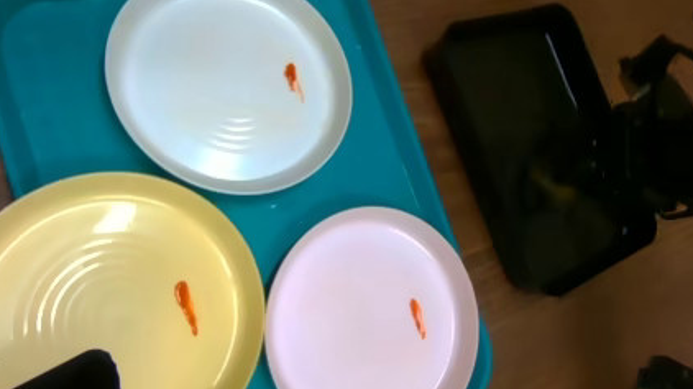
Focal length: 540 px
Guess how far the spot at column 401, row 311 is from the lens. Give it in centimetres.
44.4 cm, roughly.

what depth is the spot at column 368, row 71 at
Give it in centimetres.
I'd say 48.2 cm.

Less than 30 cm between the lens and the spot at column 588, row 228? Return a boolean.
False

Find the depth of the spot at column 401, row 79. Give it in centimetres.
Roughly 49.9 cm from the viewpoint.

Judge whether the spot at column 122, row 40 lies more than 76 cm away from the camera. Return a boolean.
False

